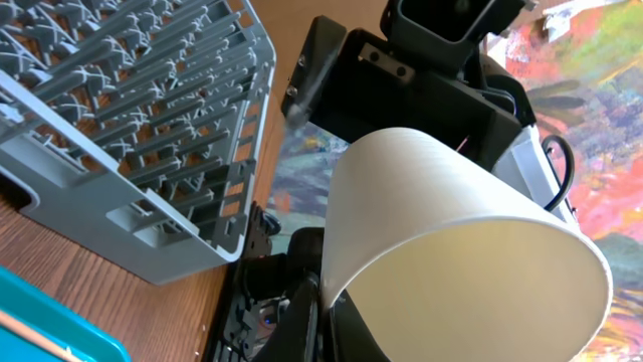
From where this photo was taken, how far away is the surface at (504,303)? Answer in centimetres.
That's 12 cm.
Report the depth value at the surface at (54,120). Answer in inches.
The camera is 8 in from the surface at (54,120).
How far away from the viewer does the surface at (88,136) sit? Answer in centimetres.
Estimated at 33 cm.
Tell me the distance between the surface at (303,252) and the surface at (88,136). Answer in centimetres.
Roughly 27 cm in a straight line.
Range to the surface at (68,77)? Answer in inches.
It's 12 in away.
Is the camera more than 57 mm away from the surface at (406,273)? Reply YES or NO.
YES
